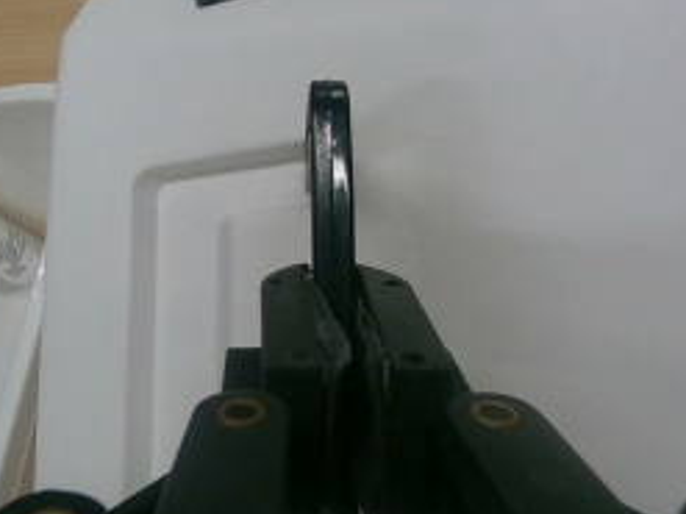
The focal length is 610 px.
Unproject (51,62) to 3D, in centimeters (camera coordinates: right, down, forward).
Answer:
(-21.0, -14.0, 41.9)

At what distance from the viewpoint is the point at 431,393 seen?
0.251 feet

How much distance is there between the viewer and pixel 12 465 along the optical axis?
0.254 meters

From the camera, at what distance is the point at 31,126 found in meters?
0.251

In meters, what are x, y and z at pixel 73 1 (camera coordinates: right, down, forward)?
(-0.200, -0.190, 0.434)

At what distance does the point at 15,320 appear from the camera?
13.49 inches

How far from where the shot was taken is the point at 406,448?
0.077 m

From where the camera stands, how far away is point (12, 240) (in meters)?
0.318

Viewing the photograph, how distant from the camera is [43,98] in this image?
235 mm

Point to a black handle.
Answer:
(329, 168)

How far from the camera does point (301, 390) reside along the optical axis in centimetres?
7.7
